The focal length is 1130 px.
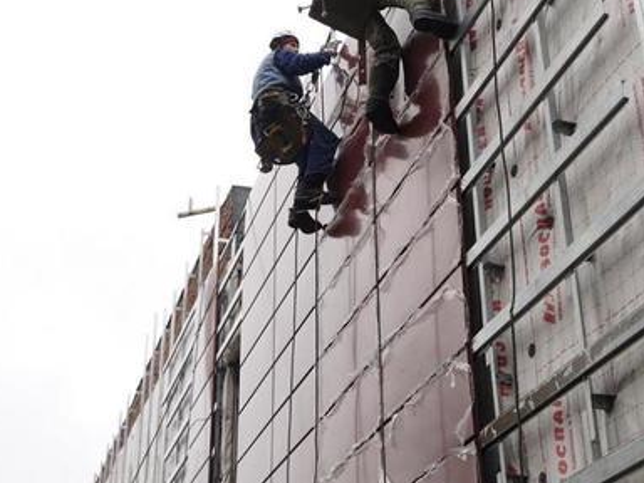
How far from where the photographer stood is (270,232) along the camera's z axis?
40.2 ft

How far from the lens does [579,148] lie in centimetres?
531

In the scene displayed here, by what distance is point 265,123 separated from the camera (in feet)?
30.2

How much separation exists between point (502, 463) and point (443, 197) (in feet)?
6.25

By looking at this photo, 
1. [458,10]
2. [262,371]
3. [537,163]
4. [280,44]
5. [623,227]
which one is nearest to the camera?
[623,227]

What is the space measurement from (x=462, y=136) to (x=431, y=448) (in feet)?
6.39

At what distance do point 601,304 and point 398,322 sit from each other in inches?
99.0

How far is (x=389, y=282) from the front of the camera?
7.92 metres

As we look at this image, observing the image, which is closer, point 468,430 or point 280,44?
point 468,430

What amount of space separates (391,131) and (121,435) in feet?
54.8

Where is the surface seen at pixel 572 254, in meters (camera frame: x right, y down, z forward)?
(1.14, 0.06, 5.16)

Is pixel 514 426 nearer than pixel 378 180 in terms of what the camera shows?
Yes

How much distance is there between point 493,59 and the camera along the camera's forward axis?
674 centimetres

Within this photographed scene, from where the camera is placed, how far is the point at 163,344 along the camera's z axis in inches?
788

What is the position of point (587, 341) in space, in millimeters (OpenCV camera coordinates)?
(1246, 467, 5293)

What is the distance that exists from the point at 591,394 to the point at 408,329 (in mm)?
2414

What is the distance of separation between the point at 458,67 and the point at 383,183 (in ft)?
4.37

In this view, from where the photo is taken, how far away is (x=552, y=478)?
5439 millimetres

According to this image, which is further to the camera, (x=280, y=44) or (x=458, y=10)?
(x=280, y=44)

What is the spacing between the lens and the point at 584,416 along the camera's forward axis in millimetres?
5180

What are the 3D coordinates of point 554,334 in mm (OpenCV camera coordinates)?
(1172, 469, 5700)

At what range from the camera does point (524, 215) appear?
6.07 metres

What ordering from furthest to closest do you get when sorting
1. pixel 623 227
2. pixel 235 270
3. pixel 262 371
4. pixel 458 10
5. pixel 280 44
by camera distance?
1. pixel 235 270
2. pixel 262 371
3. pixel 280 44
4. pixel 458 10
5. pixel 623 227
